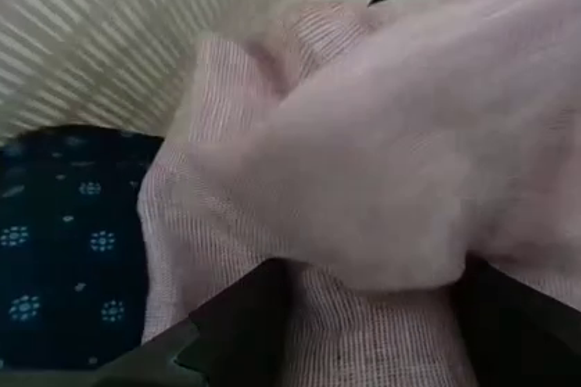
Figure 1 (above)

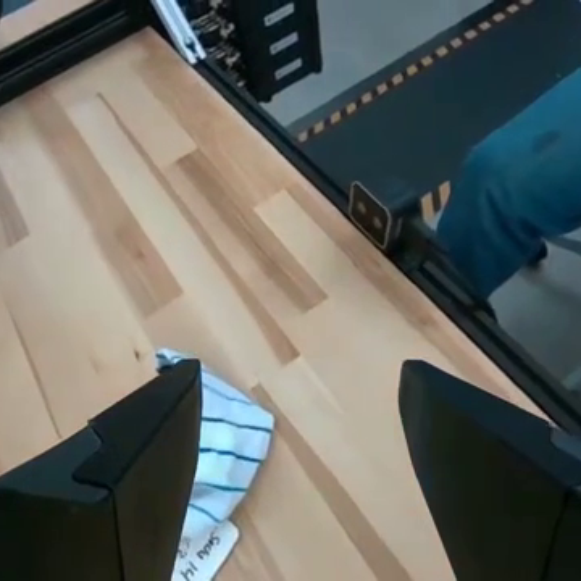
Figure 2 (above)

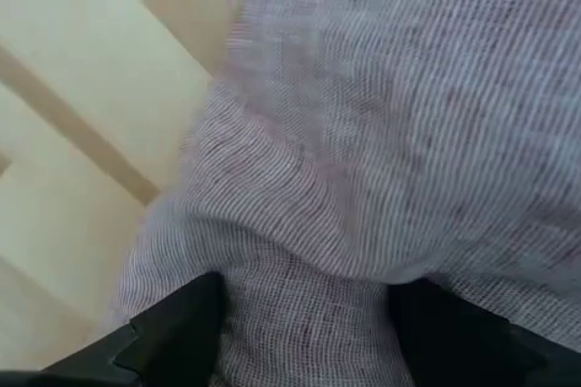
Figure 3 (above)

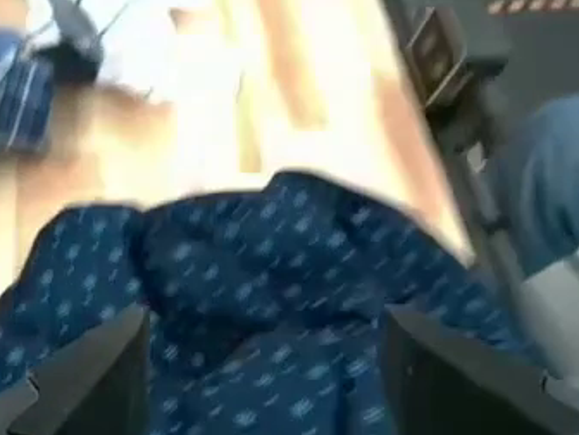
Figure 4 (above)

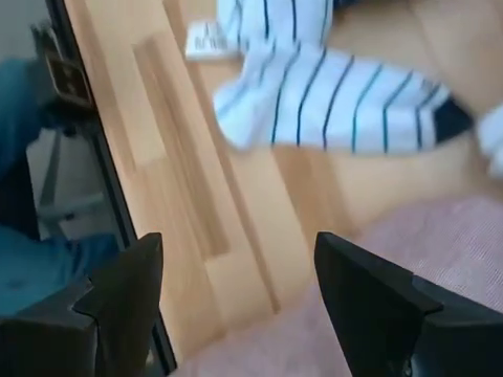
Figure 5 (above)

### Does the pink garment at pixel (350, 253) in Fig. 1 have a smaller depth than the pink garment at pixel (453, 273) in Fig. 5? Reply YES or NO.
YES

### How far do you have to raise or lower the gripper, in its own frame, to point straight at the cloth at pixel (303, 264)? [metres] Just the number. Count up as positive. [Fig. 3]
0.012

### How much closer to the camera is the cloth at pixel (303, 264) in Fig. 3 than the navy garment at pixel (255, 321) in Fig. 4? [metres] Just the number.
0.130

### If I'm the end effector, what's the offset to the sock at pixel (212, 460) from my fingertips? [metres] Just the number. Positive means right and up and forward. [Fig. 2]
-0.036, -0.138, 0.156

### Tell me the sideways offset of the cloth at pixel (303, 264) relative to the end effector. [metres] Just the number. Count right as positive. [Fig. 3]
-0.002

